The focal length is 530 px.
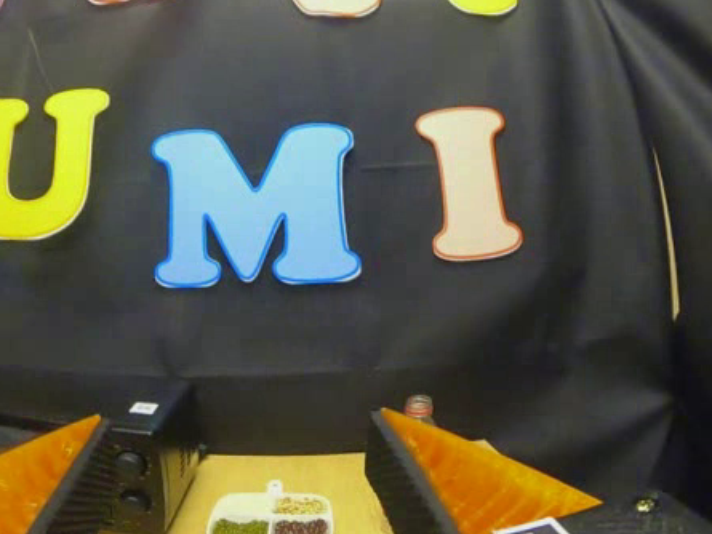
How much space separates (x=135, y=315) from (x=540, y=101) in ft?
2.817

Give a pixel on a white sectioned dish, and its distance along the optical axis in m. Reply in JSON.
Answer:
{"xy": [272, 523], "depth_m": 0.567}

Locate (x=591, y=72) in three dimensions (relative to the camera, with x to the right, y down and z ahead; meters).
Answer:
(0.499, -0.412, 0.896)

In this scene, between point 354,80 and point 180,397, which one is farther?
point 354,80

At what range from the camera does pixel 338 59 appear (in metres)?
0.860

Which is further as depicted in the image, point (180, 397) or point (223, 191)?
point (223, 191)

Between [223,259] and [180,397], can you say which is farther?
[223,259]

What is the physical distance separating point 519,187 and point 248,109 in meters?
0.503

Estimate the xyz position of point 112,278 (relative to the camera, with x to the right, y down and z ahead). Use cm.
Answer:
(-40.2, 3.0, 79.2)

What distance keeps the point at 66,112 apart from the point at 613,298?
1.074 meters

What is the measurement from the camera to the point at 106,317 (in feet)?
2.592

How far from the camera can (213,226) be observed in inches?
31.84

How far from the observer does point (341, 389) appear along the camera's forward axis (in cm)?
84.2

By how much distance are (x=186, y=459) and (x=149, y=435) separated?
6.81 inches

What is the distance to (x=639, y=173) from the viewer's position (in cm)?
87.5

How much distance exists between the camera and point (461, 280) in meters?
0.861

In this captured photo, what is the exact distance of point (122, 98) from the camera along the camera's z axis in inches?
31.55

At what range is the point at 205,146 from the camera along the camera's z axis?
814mm
